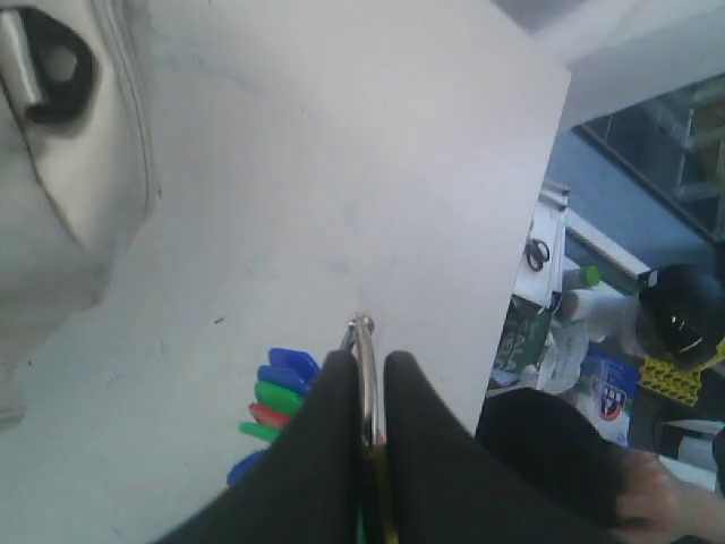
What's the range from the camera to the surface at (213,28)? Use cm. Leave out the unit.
44
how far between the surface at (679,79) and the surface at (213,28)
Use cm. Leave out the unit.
55
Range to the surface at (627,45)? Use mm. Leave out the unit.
647
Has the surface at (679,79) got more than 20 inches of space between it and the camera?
Yes
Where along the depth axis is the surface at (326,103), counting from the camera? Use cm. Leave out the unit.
48
